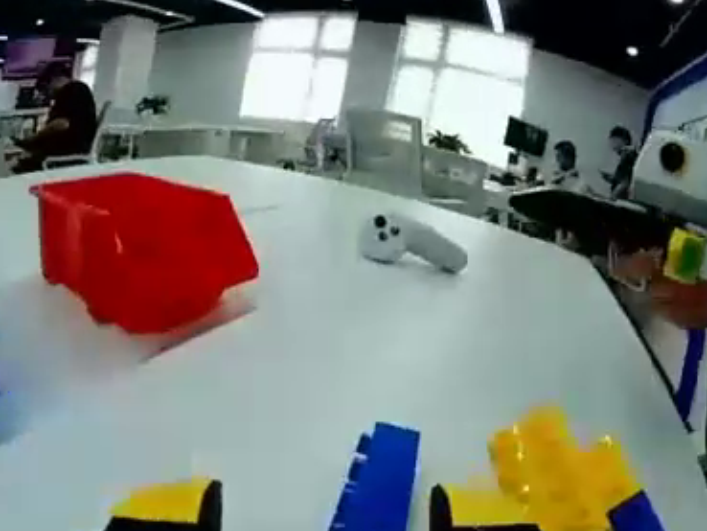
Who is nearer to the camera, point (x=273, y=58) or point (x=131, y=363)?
Point (x=131, y=363)

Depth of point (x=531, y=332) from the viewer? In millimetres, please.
362mm

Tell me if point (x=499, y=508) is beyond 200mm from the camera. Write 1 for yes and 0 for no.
0

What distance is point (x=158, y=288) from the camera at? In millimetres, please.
225mm

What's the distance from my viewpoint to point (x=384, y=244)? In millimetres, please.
460mm

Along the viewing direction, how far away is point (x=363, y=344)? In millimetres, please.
281mm

